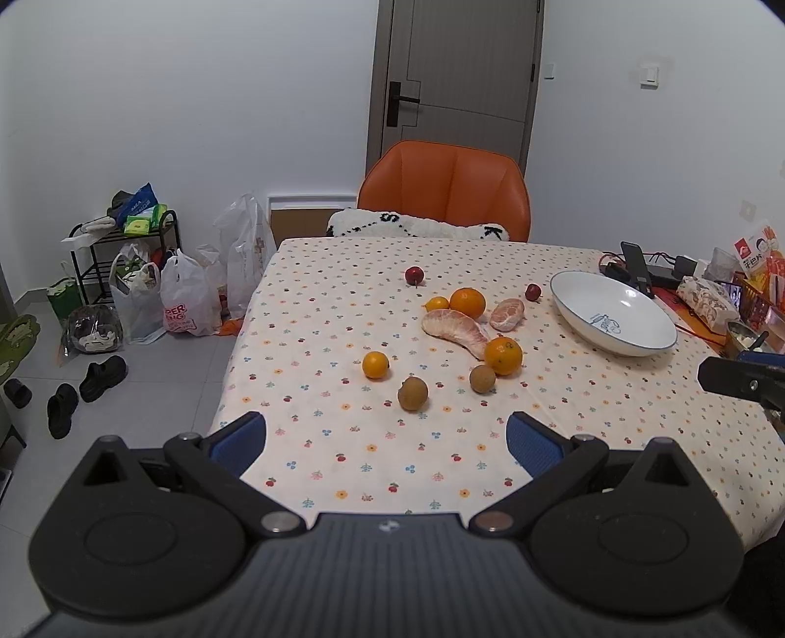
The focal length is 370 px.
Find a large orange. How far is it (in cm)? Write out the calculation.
Position in the image: (467, 300)
Edge pixels: (452, 294), (484, 308)
Apparent span = sqrt((484 - 452)^2 + (308 - 294)^2) = 35 px
Physical span ≈ 4.3 cm
Depth = focal length * physical span / apparent span = 370 * 4.3 / 35 = 45.5 cm
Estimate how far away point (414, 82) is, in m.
1.502
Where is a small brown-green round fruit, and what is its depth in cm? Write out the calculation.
Position in the image: (412, 395)
Edge pixels: (401, 405), (424, 382)
Apparent span = sqrt((424 - 401)^2 + (405 - 382)^2) = 33 px
Physical span ≈ 2.8 cm
Depth = focal length * physical span / apparent span = 370 * 2.8 / 33 = 31.4 cm
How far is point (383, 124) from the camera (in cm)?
160.8
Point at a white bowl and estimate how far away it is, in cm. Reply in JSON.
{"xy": [609, 313], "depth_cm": 48.6}
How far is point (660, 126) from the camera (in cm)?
87.7
